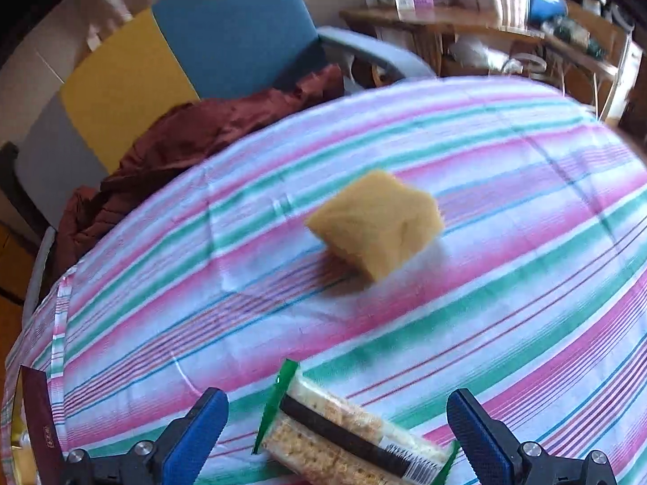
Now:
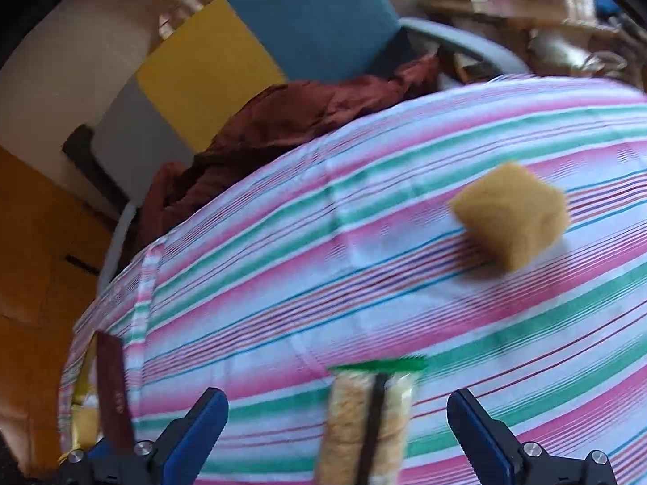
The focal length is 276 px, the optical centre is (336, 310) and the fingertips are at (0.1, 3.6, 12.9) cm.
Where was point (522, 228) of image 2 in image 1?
[374, 239]
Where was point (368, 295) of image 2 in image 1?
[235, 319]
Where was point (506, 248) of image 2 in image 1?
[361, 261]
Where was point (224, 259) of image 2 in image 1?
[121, 289]
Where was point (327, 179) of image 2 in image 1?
[207, 203]
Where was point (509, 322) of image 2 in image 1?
[373, 335]
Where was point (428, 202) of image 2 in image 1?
[296, 219]
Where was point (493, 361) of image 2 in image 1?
[357, 377]
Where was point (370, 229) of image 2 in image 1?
[239, 252]
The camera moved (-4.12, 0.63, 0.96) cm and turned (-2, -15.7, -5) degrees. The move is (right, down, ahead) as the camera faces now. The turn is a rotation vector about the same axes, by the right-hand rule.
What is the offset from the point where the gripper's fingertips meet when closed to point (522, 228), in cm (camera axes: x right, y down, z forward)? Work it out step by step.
Match in image 1: (374, 239)
Lens distortion: too large to triangulate
Depth ≈ 12.5 cm
Right of the camera ≈ 10.6 cm
Down from the camera ≈ -4.7 cm
Offset = (right, down, depth) - fingertips = (10.6, -4.7, 12.5) - (0.1, 3.6, 12.9) = (10.5, -8.3, -0.4) cm
Is that point where the fingertips would close? no
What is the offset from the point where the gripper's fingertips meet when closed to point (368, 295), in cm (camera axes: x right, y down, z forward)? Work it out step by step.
Match in image 1: (235, 319)
Lens distortion: too large to triangulate
Depth ≈ 19.5 cm
Right of the camera = (x - centre x) * depth / focal length = (368 - 336) * 19.5 / 276 = 2.3 cm
Down from the camera = (y - centre y) * depth / focal length = (295 - 310) * 19.5 / 276 = -1.1 cm
Offset = (right, down, depth) - fingertips = (2.3, -1.1, 19.5) - (0.1, 3.6, 12.9) = (2.2, -4.7, 6.6) cm
Is that point where the fingertips would close? no
